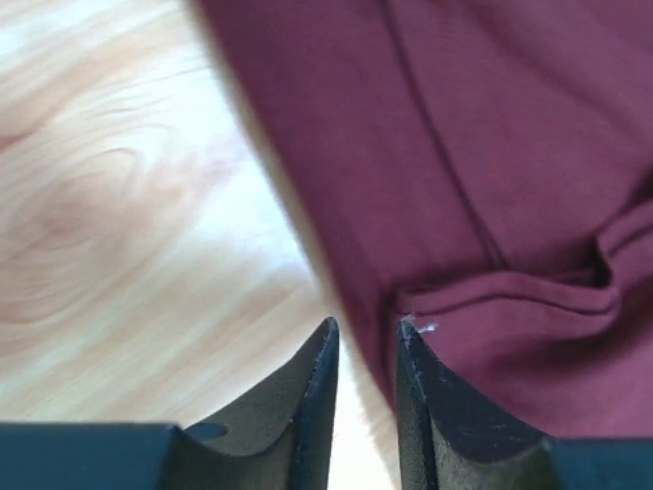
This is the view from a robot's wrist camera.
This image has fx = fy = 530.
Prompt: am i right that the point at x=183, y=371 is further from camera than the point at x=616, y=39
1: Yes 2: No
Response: 2

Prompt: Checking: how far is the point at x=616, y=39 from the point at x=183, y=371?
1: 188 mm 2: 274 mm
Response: 1

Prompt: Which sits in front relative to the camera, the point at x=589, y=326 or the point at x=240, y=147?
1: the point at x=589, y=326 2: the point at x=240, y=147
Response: 2

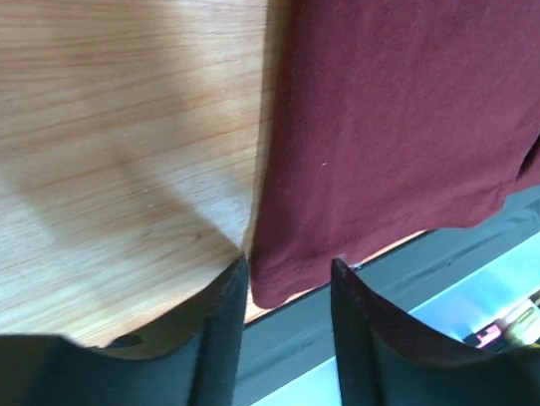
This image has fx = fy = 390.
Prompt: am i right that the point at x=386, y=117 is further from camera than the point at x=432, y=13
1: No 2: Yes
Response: 2

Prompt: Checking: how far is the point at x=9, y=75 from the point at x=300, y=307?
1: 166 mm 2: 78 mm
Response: 1

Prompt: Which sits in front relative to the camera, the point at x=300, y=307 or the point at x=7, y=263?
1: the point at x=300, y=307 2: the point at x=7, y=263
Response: 2

